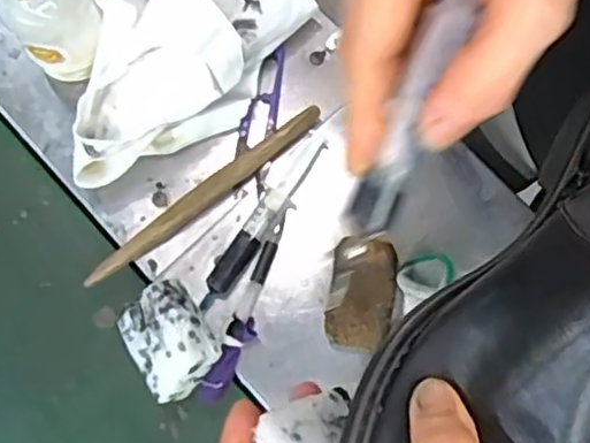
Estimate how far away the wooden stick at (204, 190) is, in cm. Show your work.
Edge pixels: (84, 285), (320, 111)
Real size ≈ 20.7 cm
Size in pixels = sqrt((320 - 84)^2 + (285 - 111)^2) = 293 px
Focal length ≈ 720 px
Depth = focal length * real size / size in pixels = 720 * 20.7 / 293 = 50.9 cm
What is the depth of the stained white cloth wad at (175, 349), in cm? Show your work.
Edge pixels: (143, 290), (197, 387)
Real size ≈ 7.3 cm
Size in pixels = sqrt((197 - 143)^2 + (387 - 290)^2) = 111 px
Depth = focal length * real size / size in pixels = 720 * 7.3 / 111 = 47.4 cm
